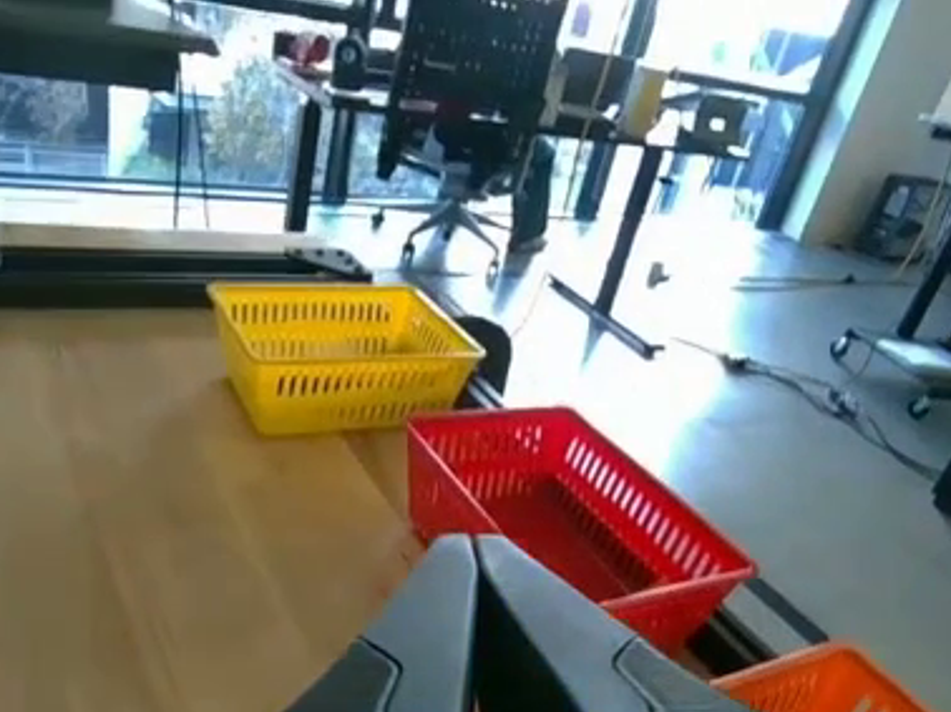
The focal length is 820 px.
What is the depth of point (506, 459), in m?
0.461
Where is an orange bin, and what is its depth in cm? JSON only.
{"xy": [821, 690], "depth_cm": 32.6}
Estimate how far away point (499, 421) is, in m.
0.451
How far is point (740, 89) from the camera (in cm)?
473.7
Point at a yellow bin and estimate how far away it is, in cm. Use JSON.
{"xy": [373, 373], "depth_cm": 48.7}
